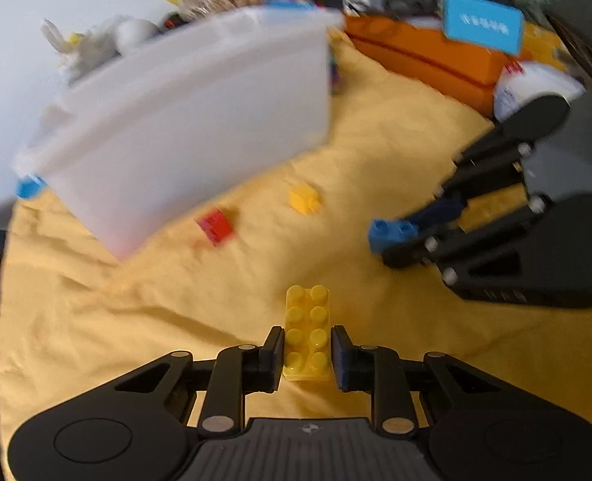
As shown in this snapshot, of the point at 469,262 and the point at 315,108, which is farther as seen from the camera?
the point at 315,108

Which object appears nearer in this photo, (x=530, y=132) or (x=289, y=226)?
(x=530, y=132)

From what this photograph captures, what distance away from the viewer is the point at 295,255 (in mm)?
207

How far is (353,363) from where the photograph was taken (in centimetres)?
9.7

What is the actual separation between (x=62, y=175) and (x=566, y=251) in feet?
0.851

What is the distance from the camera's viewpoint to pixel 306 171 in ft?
0.852

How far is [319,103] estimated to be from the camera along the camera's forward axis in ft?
0.800

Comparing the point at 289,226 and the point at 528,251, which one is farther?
the point at 289,226

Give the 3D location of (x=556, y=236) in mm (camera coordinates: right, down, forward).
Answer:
(101, -4, 86)

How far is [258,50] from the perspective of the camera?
0.575 feet

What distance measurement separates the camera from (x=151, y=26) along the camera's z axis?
1.489 feet

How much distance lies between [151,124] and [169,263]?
0.101 m

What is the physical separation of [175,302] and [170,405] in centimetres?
13.9

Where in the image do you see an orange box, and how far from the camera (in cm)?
(430, 65), 32.9 cm

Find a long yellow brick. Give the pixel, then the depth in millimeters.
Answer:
(308,322), 141 millimeters

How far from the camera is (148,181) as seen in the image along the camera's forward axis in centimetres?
19.5

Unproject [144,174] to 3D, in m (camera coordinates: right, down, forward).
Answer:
(-0.104, -0.047, 0.190)

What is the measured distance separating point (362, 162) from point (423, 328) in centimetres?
15.3

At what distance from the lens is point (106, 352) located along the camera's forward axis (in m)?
0.174
